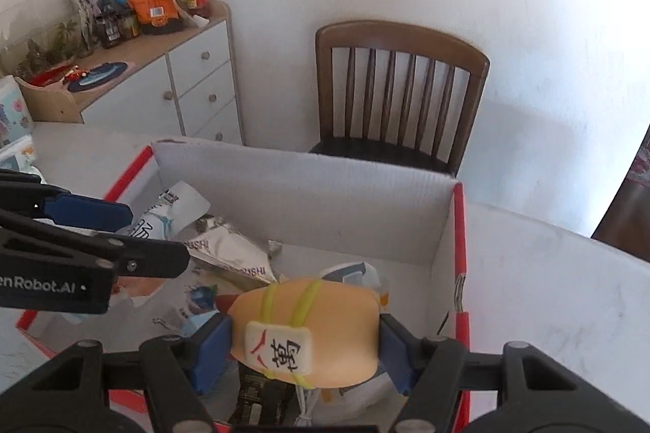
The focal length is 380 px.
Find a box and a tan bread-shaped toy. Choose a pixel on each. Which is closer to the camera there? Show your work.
Box: at (331, 210), depth ~ 33.4 cm
Tan bread-shaped toy: at (303, 331), depth ~ 12.9 cm
Comparison: 12.9 < 33.4
Answer: tan bread-shaped toy
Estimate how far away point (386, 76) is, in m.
0.960
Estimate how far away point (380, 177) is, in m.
0.296
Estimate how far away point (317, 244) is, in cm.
37.0
